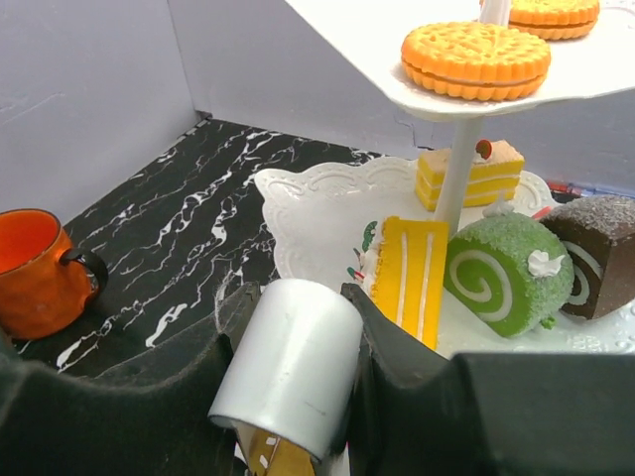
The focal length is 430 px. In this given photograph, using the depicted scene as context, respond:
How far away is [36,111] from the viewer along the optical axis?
49.5 cm

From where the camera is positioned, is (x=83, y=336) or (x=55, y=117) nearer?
(x=83, y=336)

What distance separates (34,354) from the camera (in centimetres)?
36.9

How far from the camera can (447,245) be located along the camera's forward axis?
0.222 metres

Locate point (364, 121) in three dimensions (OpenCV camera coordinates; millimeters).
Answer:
(68, -167, 616)

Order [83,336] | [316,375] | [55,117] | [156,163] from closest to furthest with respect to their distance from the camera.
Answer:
1. [316,375]
2. [83,336]
3. [55,117]
4. [156,163]

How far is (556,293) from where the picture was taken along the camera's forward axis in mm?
196

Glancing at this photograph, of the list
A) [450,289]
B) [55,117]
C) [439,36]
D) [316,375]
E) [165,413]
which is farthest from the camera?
[55,117]

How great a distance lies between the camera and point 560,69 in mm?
143

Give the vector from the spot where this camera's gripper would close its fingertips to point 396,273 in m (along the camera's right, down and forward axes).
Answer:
(0.043, -0.003, 0.052)

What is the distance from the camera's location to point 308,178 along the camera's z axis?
0.980ft

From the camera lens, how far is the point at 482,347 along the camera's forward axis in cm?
21.0

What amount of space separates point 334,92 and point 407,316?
482 mm

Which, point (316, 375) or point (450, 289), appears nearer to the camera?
point (316, 375)

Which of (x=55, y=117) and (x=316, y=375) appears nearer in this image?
(x=316, y=375)

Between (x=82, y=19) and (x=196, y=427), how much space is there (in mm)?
593

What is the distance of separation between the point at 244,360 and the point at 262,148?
1.825ft

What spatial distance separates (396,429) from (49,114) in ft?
1.917

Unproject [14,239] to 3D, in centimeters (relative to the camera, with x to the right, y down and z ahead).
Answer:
(-27.0, 0.1, 38.3)

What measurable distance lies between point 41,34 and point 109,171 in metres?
0.186

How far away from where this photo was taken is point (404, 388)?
0.180ft

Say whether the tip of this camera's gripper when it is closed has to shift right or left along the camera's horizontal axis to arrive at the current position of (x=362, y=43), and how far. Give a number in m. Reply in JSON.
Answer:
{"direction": "right", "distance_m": 0.023}

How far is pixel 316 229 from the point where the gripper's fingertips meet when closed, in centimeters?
11.5

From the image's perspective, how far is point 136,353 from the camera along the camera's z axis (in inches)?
14.46

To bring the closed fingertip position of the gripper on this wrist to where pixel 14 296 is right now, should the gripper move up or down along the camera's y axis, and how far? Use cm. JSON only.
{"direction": "down", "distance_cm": 2.7}

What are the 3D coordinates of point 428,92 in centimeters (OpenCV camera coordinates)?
(3.4, -4.4, 13.1)

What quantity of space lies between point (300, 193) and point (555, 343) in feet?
0.558
